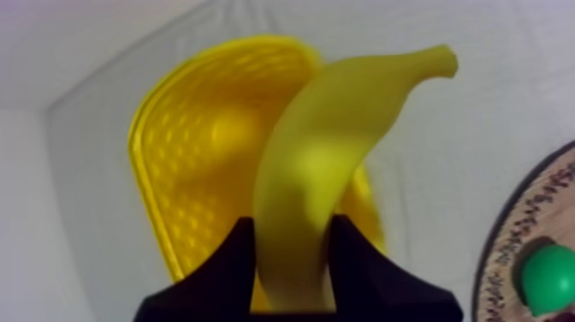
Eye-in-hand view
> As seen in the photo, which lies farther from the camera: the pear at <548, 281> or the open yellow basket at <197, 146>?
The open yellow basket
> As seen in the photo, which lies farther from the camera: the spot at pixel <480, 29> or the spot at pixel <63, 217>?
The spot at pixel <63, 217>
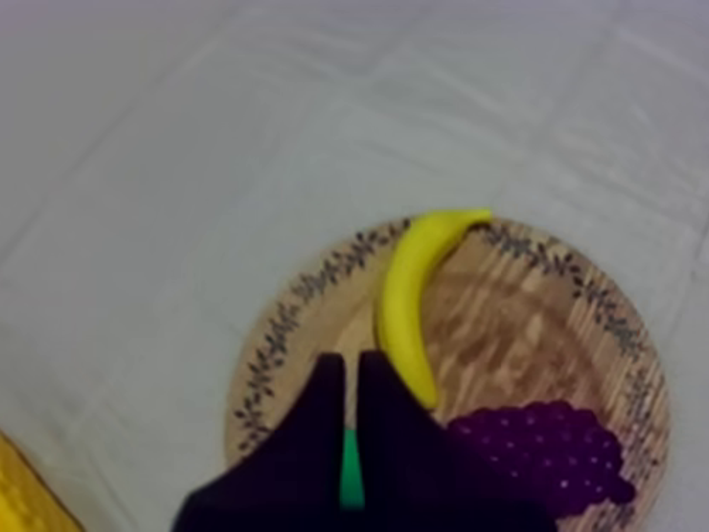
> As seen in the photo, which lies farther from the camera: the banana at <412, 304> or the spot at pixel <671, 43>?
The spot at pixel <671, 43>
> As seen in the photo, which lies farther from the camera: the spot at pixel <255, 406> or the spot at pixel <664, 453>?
The spot at pixel <255, 406>
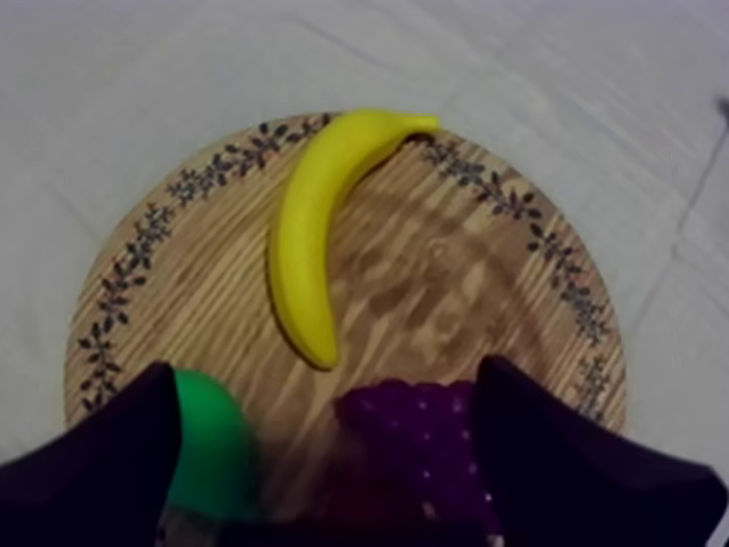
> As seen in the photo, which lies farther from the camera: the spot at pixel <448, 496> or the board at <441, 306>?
The board at <441, 306>
